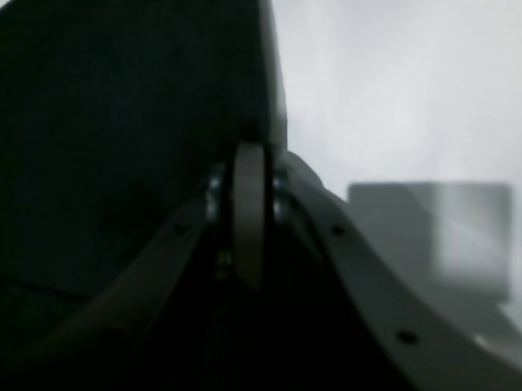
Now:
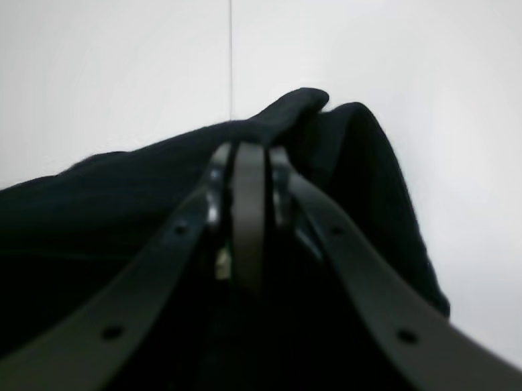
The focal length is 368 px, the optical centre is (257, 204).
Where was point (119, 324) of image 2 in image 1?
on the gripper
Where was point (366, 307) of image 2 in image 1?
on the gripper
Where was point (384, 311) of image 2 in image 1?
on the gripper
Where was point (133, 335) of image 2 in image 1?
on the gripper
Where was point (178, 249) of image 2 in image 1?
on the gripper
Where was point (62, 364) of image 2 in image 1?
on the gripper
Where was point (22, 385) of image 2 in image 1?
on the gripper
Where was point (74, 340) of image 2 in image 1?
on the gripper
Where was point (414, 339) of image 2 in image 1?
on the gripper
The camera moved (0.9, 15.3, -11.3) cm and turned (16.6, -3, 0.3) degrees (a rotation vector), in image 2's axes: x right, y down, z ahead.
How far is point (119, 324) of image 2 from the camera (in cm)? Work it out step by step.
In image 1: it moves with the camera, so can't triangulate
Estimated depth ~ 6.0 cm
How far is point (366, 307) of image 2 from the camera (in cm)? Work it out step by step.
In image 1: it moves with the camera, so can't triangulate
Estimated depth ~ 6.4 cm
